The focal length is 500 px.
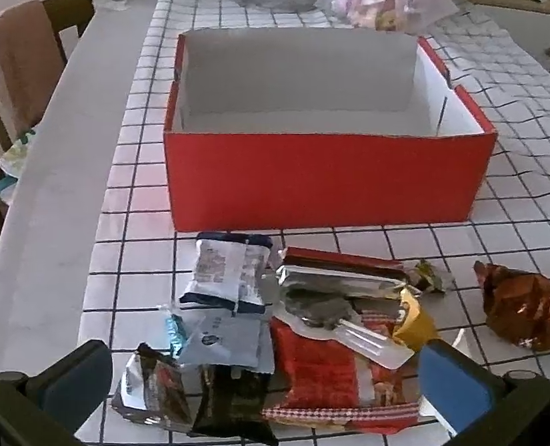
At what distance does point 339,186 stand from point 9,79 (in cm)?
73.4

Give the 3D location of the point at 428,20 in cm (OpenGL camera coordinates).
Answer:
(26.5, 34.9, -78.4)

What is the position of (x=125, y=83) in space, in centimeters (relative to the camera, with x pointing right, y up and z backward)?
(-20.7, 19.5, -65.5)

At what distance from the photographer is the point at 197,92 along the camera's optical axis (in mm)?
567

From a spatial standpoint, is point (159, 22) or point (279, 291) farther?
point (159, 22)

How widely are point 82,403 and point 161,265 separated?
1.013ft

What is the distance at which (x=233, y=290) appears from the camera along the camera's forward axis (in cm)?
37.9

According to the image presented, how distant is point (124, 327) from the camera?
36.9 centimetres

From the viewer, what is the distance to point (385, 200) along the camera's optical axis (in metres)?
0.434

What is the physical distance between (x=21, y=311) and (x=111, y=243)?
0.102m

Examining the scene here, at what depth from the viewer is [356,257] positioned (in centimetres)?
40.9

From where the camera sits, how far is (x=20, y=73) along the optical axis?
84.5cm

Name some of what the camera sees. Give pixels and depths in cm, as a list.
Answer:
- red checked packet (331,381): 30.3 cm
- red cardboard box (326,181): 41.1 cm
- blue-and-white packet (229,271): 39.1 cm
- dark wrapper (232,401): 30.0 cm
- long silver-and-red bar (339,275): 37.1 cm

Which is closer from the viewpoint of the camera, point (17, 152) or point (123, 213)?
point (123, 213)

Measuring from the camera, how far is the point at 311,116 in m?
0.593

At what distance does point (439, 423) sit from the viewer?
317mm

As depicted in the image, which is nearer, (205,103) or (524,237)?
(524,237)

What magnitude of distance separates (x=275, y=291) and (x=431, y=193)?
16.8 centimetres
